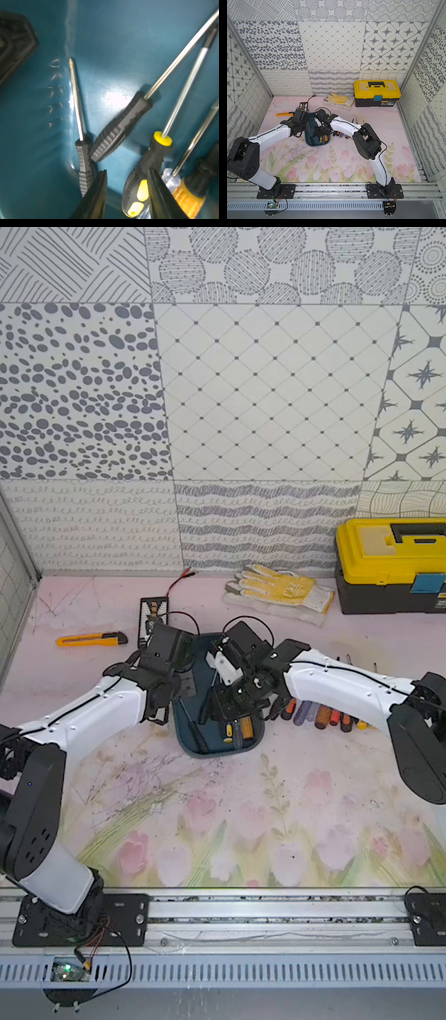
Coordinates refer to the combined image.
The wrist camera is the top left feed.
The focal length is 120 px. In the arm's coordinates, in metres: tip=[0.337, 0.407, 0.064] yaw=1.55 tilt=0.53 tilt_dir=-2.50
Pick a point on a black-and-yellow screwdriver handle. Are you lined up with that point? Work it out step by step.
Black-and-yellow screwdriver handle: at (142, 182)
Where the gripper would land: (135, 162)
Offset right in the picture ~ 0.008 m
Offset up in the picture ~ -0.014 m
Picture right, in the arm's axes = (cos(yaw), sin(yaw)) = (cos(1.55), sin(1.55)) = (0.021, 1.000)
Picture up, in the arm's axes = (-sin(yaw), cos(yaw)) = (-1.000, 0.021)
Move = offset right * picture right + offset up * picture up = 0.008 * (0.021, 1.000) + (-0.014) * (-1.000, 0.021) = (0.014, 0.008) m
Target = tip + move = (0.337, 0.407) + (0.014, 0.008) = (0.351, 0.415) m
Length of the move = sqrt(0.014**2 + 0.008**2) = 0.016 m
Lined up (within 0.02 m)? 0.016 < 0.02, so yes
